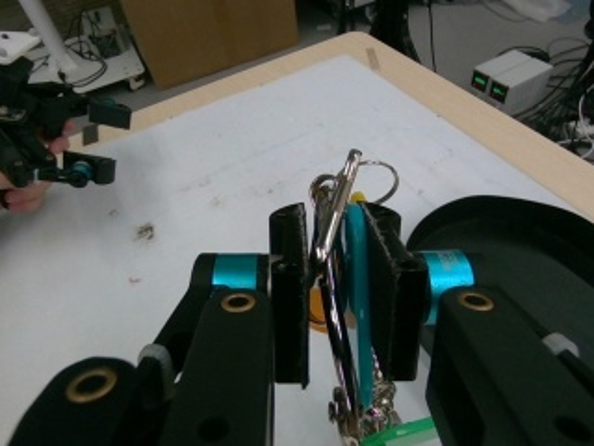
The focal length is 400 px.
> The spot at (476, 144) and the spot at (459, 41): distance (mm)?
1787
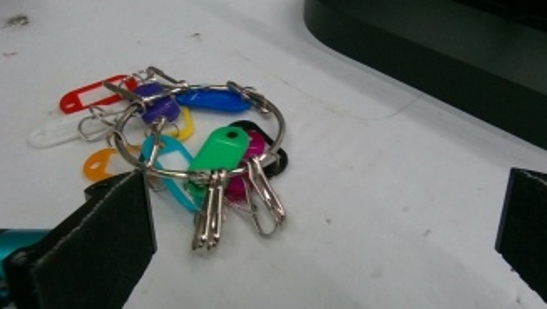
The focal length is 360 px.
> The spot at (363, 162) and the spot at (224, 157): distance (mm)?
73
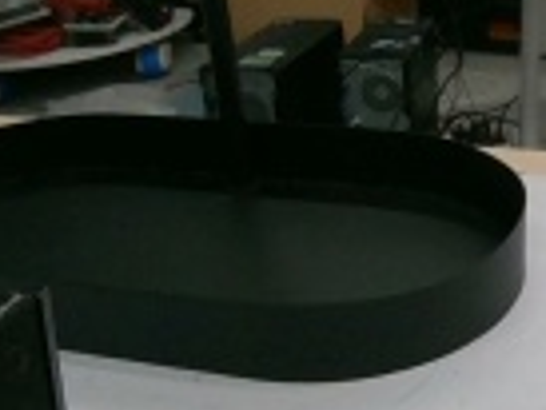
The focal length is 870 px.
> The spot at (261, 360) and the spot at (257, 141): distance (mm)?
163
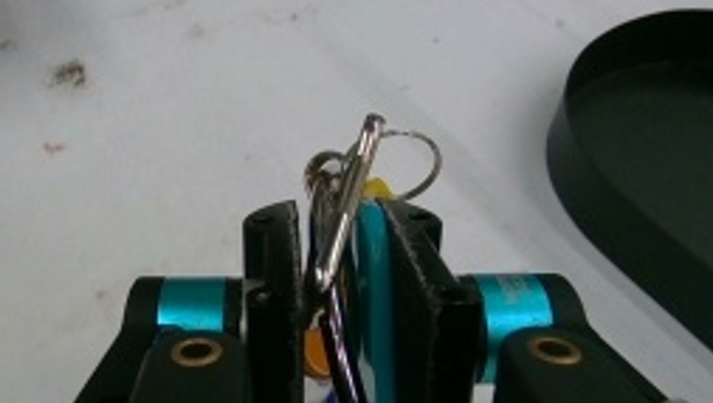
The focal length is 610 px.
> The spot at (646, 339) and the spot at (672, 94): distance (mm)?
138
